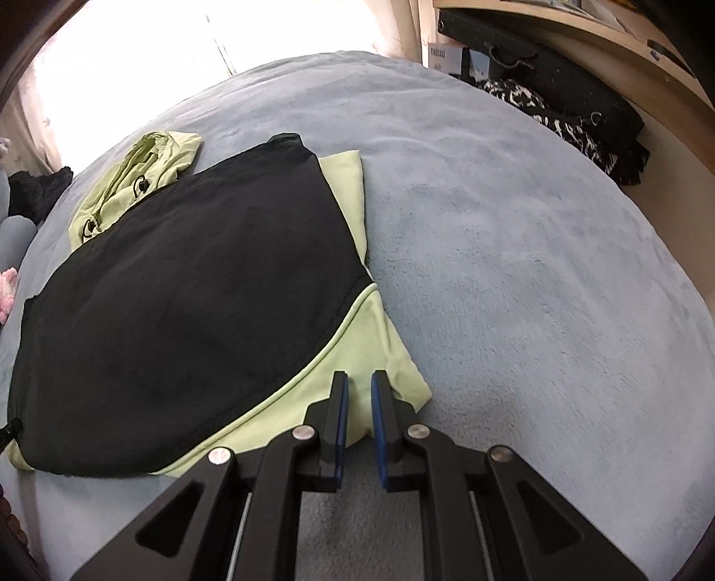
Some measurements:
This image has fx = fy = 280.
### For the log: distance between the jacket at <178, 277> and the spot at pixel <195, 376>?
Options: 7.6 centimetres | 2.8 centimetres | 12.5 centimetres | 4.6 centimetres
7.6 centimetres

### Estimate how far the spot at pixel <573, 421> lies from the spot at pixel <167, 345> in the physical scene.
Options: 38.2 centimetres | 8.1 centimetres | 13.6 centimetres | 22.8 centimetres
22.8 centimetres

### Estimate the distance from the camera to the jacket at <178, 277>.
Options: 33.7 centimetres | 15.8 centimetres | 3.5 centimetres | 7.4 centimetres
15.8 centimetres

